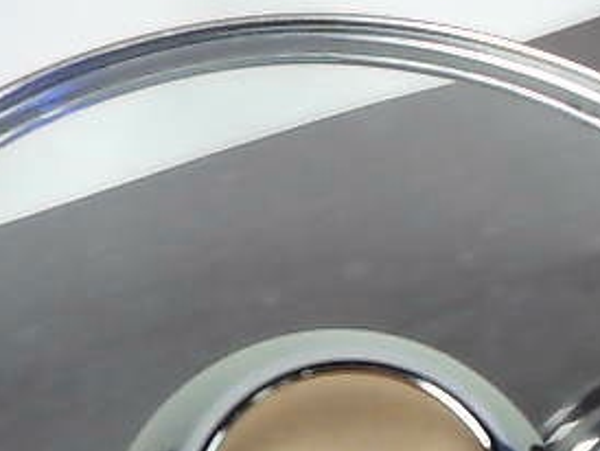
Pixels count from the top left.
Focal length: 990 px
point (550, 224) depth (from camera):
70.6 centimeters.
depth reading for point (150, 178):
87.5 centimeters.
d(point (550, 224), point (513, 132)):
11.6 centimeters.
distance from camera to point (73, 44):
78.7 centimeters.
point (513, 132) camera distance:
79.5 centimeters.
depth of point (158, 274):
77.5 centimeters.
